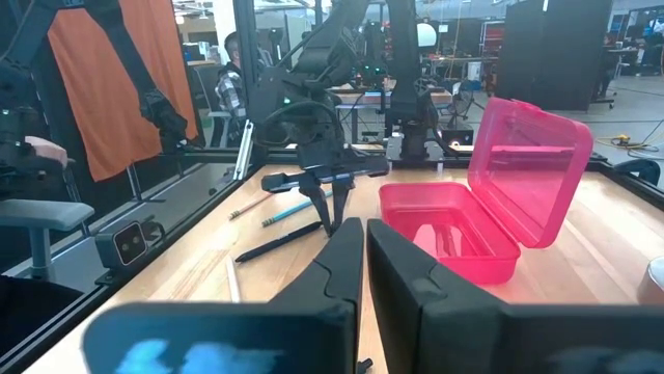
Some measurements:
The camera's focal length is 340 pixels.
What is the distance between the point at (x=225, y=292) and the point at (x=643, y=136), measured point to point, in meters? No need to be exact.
4.83
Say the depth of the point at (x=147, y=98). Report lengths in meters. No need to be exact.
0.78
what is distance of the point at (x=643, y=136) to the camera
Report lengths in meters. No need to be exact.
3.62
